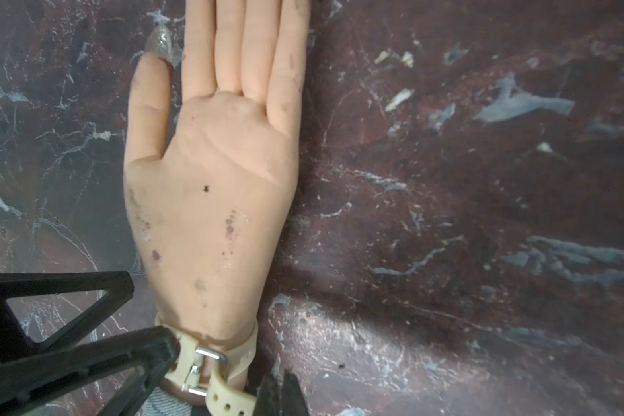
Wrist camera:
### To point the jaws dead-on at the beige strap at (229,403), how much should they move horizontally and vertically in the gripper frame, in cm? No need to be exact.
left: 2 cm and down: 1 cm

### Is the metal buckle at (190,385) further left than the gripper is?
yes

### Checking: how far is the beige strap at (229,403) from my camera right now, in cm? No need to be exact.
approx. 10 cm

